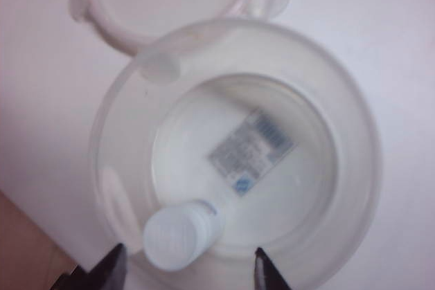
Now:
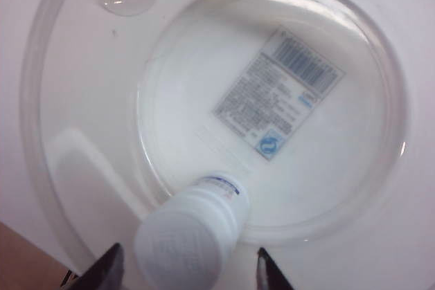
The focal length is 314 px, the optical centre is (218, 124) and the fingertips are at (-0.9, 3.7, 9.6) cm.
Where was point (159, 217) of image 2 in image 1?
[162, 215]
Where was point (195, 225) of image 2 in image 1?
[185, 222]
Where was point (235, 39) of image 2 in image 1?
[228, 110]
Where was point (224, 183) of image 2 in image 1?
[207, 206]
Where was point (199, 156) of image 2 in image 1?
[192, 186]
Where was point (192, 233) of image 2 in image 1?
[182, 227]
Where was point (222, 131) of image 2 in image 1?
[210, 171]
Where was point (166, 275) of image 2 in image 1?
[161, 251]
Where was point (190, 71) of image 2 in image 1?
[194, 127]
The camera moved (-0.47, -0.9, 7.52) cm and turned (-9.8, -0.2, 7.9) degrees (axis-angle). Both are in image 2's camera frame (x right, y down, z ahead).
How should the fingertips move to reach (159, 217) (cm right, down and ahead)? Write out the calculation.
In image 1: (162, 215)
Lens distortion: small
With the camera's turn undone = (162, 215) rotated by (9.8, 0.2, -7.9) degrees = (174, 166)
Disparity in y = 166 - 217 = -51 px
Pixels from centre = 166 - 124 = 42 px
Depth = (focal length * move down - pixels from centre * move ahead) / disparity = (314 * (-0.9) - 42 * 7.52) / (-51) = (-282.6 - 315.84) / (-51) = -598.44 / (-51) = 11.7 cm
Right of the camera = (x - centre x) * depth / focal length = (159 - 218) * 11.7 / 314 = -2.2 cm
Down from the camera = (y - centre y) * depth / focal length = (217 - 124) * 11.7 / 314 = 3.5 cm
From the fingertips = (right, down, depth) - fingertips = (-2.2, 3.5, 11.7) - (-0.9, 3.7, 9.6) = (-1.3, -0.2, 2.1) cm
Between the fingers? no
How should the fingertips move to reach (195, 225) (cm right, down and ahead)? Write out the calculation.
In image 1: (185, 222)
Lens distortion: small
With the camera's turn undone = (185, 222) rotated by (9.8, 0.2, -7.9) degrees = (197, 169)
Disparity in y = 169 - 225 = -56 px
Pixels from centre = 169 - 124 = 45 px
Depth = (focal length * move down - pixels from centre * move ahead) / disparity = (314 * (-0.9) - 45 * 7.52) / (-56) = (-282.6 - 338.4) / (-56) = -621 / (-56) = 11.1 cm
Right of the camera = (x - centre x) * depth / focal length = (195 - 218) * 11.1 / 314 = -0.8 cm
Down from the camera = (y - centre y) * depth / focal length = (225 - 124) * 11.1 / 314 = 3.6 cm
From the fingertips = (right, down, depth) - fingertips = (-0.8, 3.6, 11.1) - (-0.9, 3.7, 9.6) = (0.1, -0.1, 1.5) cm
Between the fingers? maybe
